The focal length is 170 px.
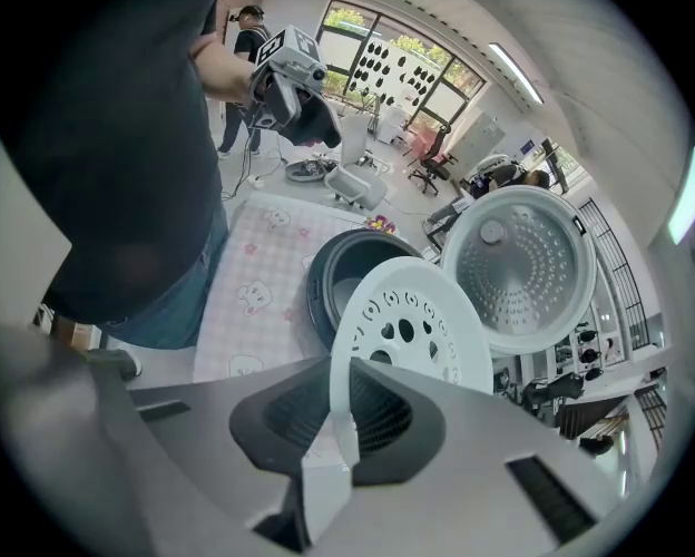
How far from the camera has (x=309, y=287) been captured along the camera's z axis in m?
0.237

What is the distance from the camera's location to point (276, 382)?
0.229 feet

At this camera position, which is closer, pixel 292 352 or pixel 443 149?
pixel 292 352

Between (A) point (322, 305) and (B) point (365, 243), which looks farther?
(B) point (365, 243)

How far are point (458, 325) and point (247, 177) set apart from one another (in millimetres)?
2254

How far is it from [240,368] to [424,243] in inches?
87.41

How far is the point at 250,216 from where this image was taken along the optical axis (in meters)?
0.480

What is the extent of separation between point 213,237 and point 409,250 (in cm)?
47.1

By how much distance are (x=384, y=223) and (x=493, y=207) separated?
0.275 m

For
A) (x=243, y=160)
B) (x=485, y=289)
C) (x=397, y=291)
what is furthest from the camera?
(x=243, y=160)

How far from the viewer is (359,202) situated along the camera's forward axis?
132.8 cm

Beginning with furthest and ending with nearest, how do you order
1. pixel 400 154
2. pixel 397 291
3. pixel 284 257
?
pixel 400 154 > pixel 284 257 > pixel 397 291

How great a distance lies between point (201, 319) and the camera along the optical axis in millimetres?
331

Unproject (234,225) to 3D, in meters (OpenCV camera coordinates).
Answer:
(-0.352, -0.165, 0.451)

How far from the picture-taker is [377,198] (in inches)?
51.96

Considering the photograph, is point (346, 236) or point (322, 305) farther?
point (346, 236)

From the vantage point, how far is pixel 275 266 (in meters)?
0.451

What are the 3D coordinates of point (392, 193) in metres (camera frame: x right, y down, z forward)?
(0.676, -1.274, 2.303)

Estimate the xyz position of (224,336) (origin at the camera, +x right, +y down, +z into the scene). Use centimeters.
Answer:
(-29.5, 14.1, 33.6)

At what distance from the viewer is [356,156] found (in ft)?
4.267

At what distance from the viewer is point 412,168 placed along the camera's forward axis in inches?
117.90

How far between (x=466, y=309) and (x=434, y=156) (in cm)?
348.6

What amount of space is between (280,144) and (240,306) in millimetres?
2755
